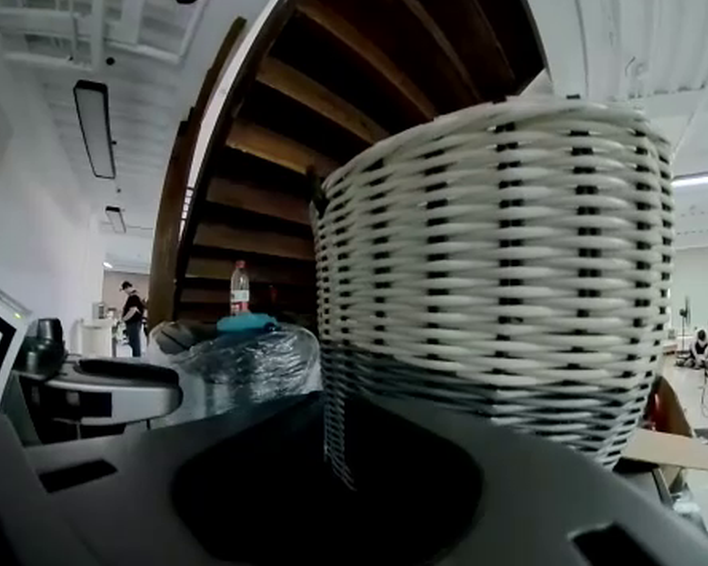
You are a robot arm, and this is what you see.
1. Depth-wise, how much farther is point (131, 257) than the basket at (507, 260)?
about 3862 mm
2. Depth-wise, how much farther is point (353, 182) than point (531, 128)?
about 70 mm
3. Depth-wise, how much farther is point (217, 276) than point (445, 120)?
about 1309 mm
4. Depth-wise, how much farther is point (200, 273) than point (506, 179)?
about 1223 mm
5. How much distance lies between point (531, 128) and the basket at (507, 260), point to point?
about 66 mm
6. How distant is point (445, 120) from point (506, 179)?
about 44 mm
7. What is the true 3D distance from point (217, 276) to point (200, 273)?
about 119 mm
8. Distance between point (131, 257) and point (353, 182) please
about 6135 mm
